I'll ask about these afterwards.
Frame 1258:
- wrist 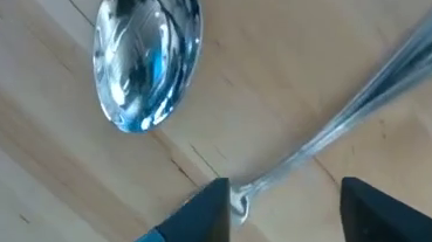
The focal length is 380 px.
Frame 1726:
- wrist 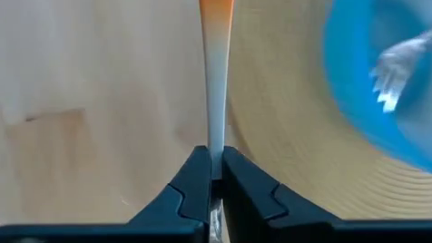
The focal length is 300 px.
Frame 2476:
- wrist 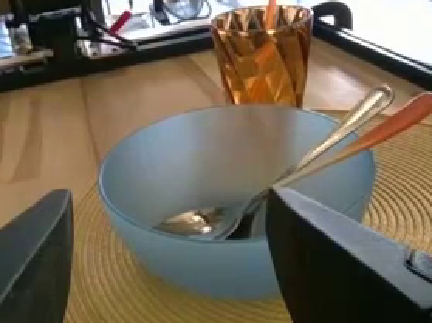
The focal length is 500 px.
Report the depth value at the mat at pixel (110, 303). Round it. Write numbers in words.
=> thirty-two centimetres
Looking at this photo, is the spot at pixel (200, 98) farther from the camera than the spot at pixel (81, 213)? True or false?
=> true
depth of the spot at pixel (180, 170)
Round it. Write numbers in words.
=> forty centimetres
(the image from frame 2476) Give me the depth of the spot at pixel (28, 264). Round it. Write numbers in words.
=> seven centimetres
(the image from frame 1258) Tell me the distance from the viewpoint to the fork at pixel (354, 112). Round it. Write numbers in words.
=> sixteen centimetres
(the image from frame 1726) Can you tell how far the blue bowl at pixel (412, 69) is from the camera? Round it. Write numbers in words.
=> twenty-five centimetres
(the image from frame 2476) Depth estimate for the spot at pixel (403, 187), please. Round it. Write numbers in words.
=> forty-one centimetres
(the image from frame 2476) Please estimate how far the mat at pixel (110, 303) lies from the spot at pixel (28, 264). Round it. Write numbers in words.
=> twenty-six centimetres
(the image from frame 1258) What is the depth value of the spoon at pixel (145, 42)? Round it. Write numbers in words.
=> fifteen centimetres
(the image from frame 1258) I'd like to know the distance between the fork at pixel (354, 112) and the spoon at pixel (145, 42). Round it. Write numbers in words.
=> nine centimetres
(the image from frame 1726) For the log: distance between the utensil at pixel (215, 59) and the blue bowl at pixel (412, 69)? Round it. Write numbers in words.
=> twenty-two centimetres
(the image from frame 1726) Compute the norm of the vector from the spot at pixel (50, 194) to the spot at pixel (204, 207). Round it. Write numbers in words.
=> fourteen centimetres
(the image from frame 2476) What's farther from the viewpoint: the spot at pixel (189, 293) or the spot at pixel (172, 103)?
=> the spot at pixel (172, 103)
